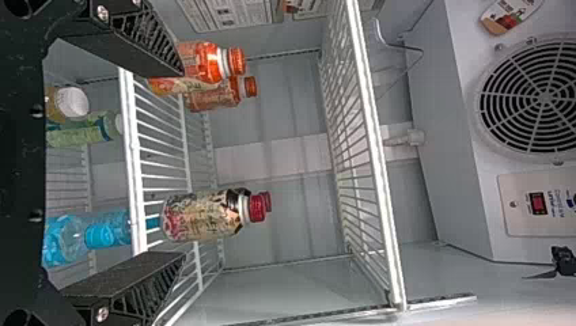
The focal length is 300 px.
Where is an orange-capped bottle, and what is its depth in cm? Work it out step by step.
Location: (212, 64)
Opposite edges: (193, 42), (199, 89)
Size in the image = √((199 - 193)² + (89 - 42)²) = 47 px
Physical size ≈ 6.0 cm
Depth = focal length · physical size / size in the image = 300 · 6.0 / 47 = 38.3 cm
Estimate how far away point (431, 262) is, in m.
0.498
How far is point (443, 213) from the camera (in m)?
0.595
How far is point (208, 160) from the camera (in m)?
0.662
